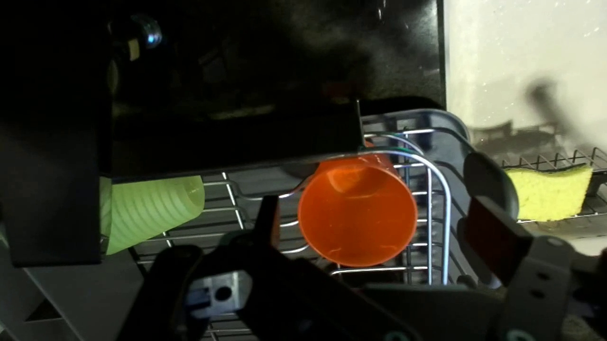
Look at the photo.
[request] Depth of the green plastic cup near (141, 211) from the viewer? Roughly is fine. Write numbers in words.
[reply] Twenty-seven centimetres.
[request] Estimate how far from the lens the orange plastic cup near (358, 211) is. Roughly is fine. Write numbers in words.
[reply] Twenty-nine centimetres.
